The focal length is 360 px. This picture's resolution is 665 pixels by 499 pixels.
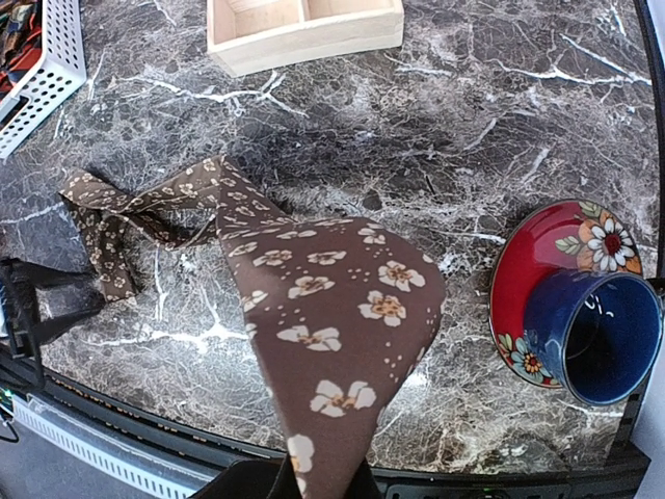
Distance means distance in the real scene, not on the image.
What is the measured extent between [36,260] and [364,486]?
47.7 centimetres

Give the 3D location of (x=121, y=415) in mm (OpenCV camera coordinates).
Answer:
(-234, 191, 337)

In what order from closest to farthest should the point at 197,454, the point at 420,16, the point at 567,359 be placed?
the point at 567,359
the point at 420,16
the point at 197,454

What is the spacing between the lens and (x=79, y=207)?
327 mm

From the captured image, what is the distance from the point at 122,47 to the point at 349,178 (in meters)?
0.315

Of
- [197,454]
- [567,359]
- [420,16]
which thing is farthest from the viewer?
[197,454]

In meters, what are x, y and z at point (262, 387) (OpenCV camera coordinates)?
(-0.055, 0.125, 0.305)

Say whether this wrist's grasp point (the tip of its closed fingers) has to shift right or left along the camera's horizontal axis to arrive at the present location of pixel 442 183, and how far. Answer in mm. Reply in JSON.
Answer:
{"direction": "right", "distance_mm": 96}

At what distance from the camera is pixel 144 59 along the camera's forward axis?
319mm

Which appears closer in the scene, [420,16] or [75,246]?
[420,16]

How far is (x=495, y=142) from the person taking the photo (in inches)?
10.45

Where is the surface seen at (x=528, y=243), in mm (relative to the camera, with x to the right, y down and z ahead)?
(163, -5, 251)

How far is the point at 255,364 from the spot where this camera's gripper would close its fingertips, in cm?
22.6

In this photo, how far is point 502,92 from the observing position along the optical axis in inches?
10.31

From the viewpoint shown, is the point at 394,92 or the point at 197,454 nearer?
the point at 394,92

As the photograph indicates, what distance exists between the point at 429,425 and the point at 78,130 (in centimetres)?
48.9

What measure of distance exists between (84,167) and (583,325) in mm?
524

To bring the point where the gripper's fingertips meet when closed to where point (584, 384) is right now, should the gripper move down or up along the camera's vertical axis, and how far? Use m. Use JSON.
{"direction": "down", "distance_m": 0.044}

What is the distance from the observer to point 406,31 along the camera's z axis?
0.898 ft

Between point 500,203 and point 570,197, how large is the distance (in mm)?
70

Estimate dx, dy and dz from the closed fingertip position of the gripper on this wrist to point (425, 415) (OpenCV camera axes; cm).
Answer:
(9.0, 9.3, 18.7)

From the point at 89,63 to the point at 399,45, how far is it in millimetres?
364

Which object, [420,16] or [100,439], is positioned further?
[100,439]

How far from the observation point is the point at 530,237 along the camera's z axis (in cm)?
25.0

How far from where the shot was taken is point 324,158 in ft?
0.950

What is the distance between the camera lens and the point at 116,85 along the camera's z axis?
32.5 cm

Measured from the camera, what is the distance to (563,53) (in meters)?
0.248
